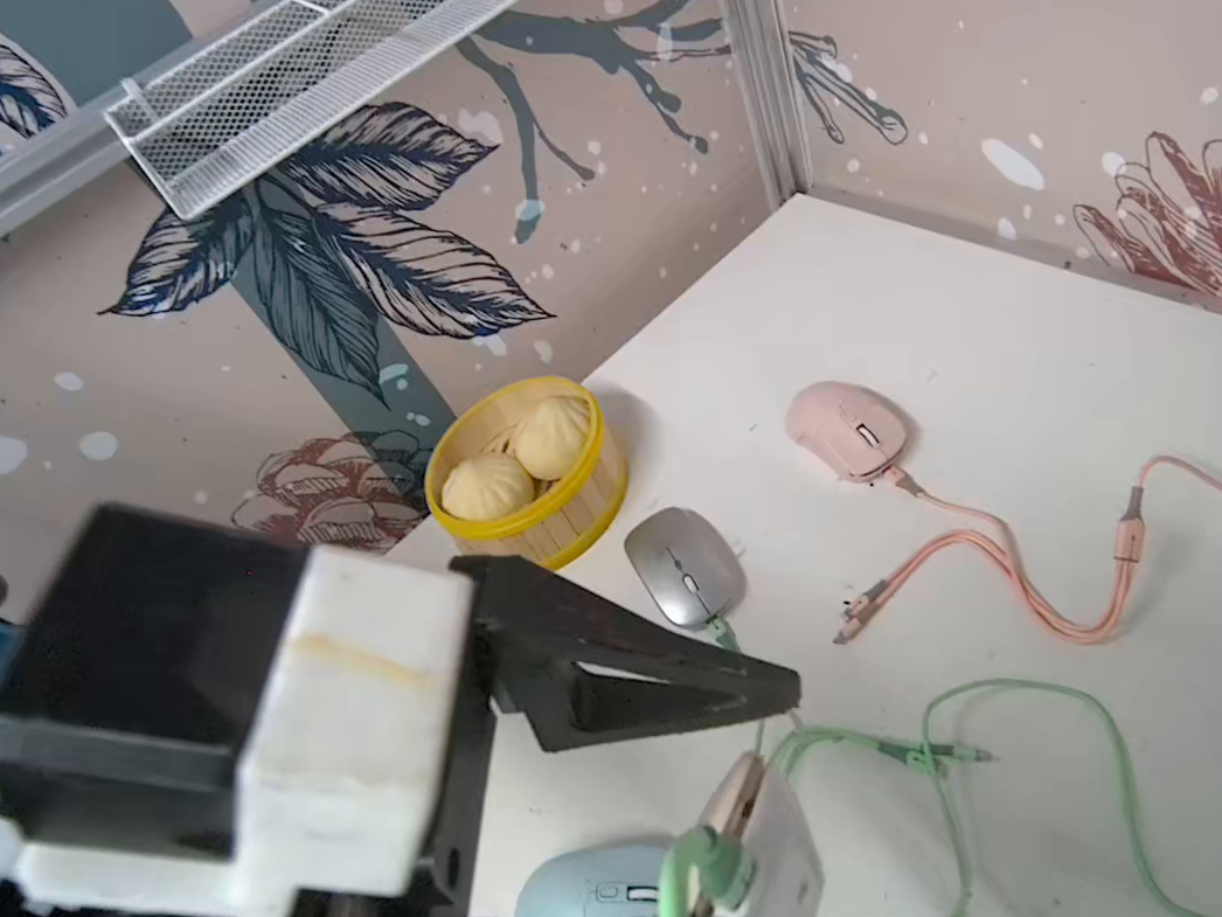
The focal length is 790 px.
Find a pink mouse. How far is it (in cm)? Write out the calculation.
Location: (846, 421)
Edge pixels: (802, 390), (893, 463)
Span in the image = sqrt((893 - 802)^2 + (463 - 390)^2) = 117 px
Physical span ≈ 9.3 cm
Depth = focal length * physical span / span in the image = 790 * 9.3 / 117 = 62.8 cm
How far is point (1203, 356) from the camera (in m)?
0.567
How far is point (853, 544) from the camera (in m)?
0.570
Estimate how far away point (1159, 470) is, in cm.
52.4
